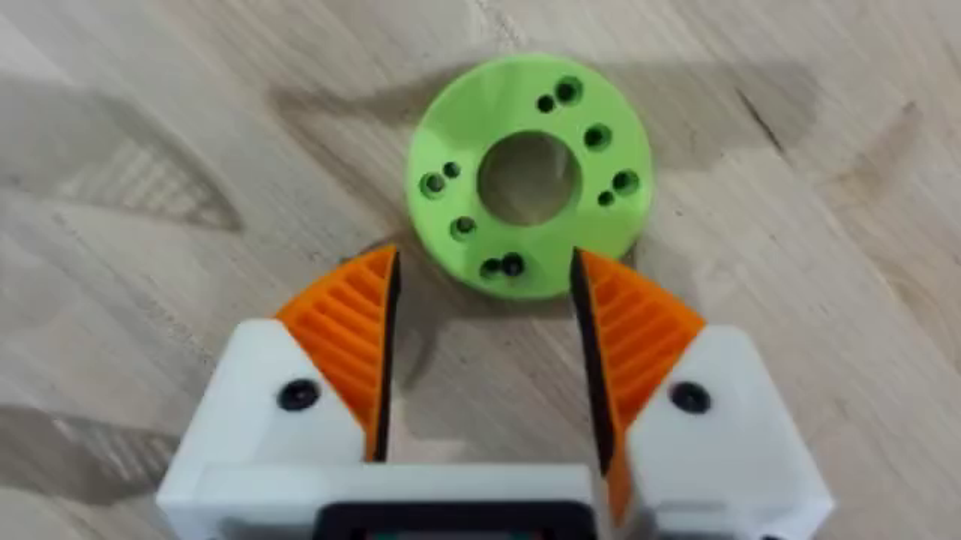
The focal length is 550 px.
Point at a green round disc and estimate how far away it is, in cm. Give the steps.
Location: (508, 257)
Edge pixels: (424, 240), (631, 108)
Size in pixels = √((631 − 424)² + (240 − 108)²) = 246 px
Real size ≈ 8.8 cm
Depth = focal length × real size ÷ size in pixels = 550 × 8.8 ÷ 246 = 19.7 cm
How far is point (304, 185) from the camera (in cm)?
21.8
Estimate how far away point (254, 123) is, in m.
0.21
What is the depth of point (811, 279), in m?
0.22
